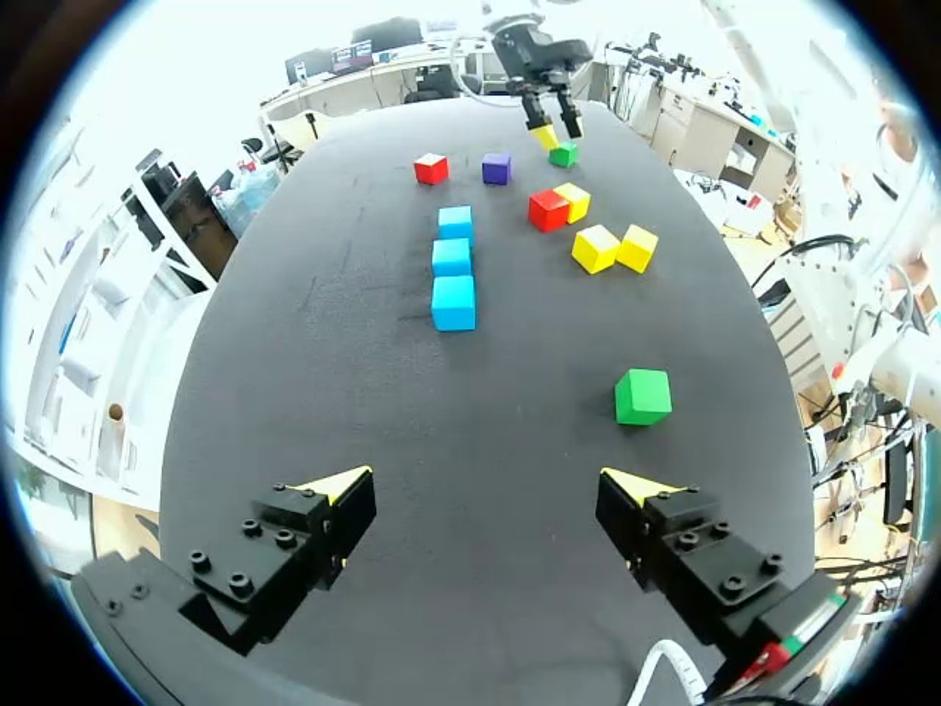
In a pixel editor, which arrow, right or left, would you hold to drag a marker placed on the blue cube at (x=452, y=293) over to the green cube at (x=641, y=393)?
Right.
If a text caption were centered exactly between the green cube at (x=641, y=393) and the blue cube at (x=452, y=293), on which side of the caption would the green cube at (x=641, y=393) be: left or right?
Right.
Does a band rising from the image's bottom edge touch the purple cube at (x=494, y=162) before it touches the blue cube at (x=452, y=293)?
No.
